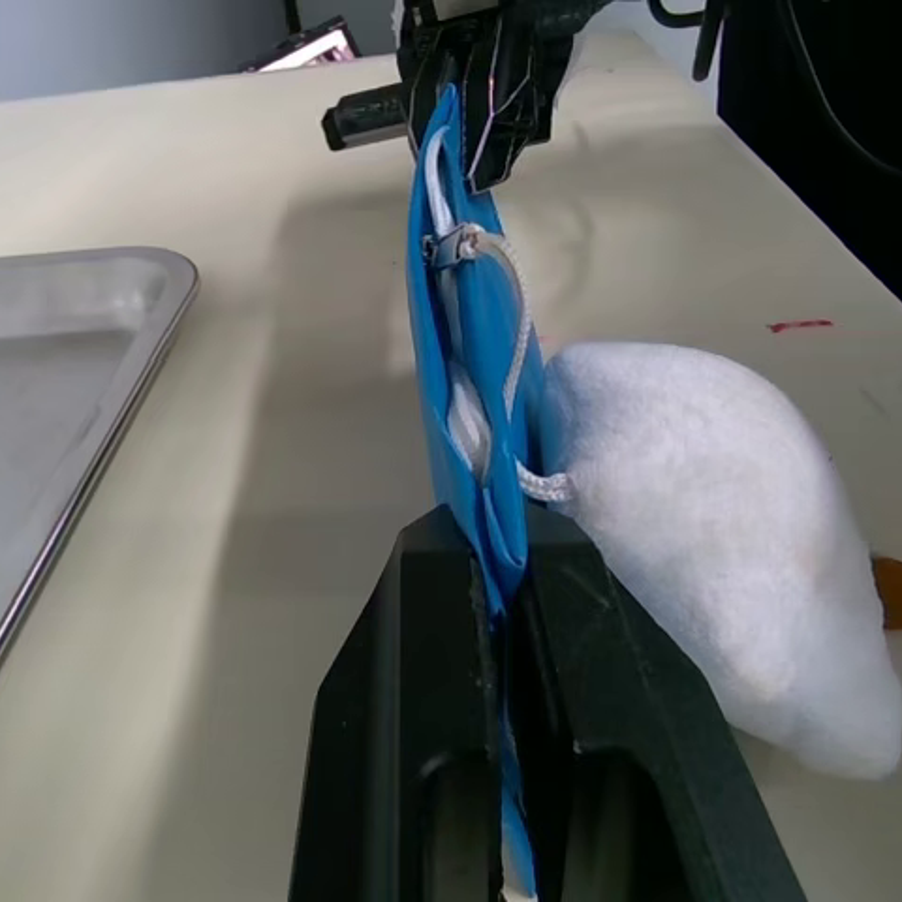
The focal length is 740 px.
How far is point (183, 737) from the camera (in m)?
0.152
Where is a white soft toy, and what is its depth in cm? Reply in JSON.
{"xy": [711, 497], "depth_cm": 10.5}
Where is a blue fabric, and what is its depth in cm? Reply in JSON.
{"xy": [489, 512], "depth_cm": 8.0}
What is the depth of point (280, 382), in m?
0.251
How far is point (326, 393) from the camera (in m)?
0.242
